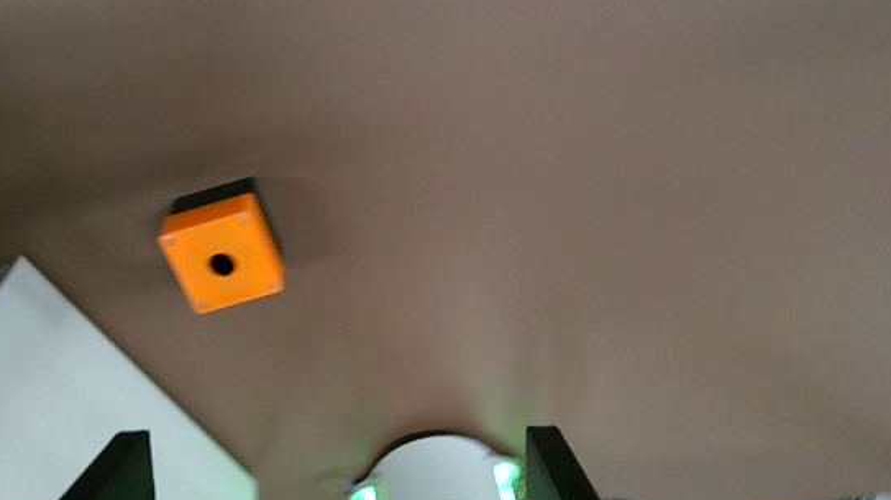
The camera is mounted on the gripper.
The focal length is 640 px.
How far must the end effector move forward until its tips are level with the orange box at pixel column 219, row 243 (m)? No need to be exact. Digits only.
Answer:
0.32
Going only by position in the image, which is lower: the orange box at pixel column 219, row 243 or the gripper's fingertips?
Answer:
the gripper's fingertips
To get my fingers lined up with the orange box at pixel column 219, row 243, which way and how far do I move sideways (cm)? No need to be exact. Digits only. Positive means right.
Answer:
-11
